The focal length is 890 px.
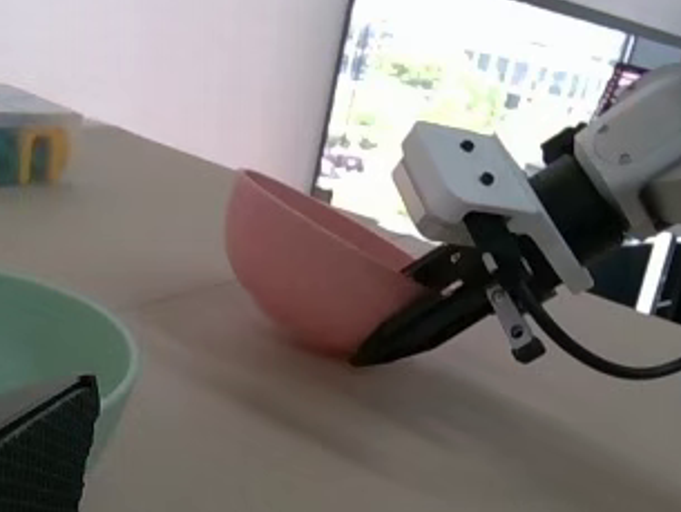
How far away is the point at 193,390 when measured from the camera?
39.6 centimetres

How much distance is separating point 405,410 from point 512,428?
0.175ft

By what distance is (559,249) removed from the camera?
39.3 cm

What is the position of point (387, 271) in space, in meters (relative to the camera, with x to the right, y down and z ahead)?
(0.022, 0.008, 0.426)

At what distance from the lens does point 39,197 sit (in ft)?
2.139

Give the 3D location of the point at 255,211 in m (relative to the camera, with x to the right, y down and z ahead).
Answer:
(-0.043, -0.022, 0.455)

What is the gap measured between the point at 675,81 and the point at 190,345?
257 mm

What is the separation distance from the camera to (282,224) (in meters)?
0.441

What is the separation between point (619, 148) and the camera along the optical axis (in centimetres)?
40.0

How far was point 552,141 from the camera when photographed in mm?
433

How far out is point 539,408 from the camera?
44.9cm

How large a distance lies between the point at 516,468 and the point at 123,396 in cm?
19.5

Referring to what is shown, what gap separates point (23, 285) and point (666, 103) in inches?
11.05

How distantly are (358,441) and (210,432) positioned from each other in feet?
0.212

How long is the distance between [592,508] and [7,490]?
0.331 m

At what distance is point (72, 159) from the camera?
2.516ft

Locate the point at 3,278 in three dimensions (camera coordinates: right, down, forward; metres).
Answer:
(-0.131, 0.009, 0.341)

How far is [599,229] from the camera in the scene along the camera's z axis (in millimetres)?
409
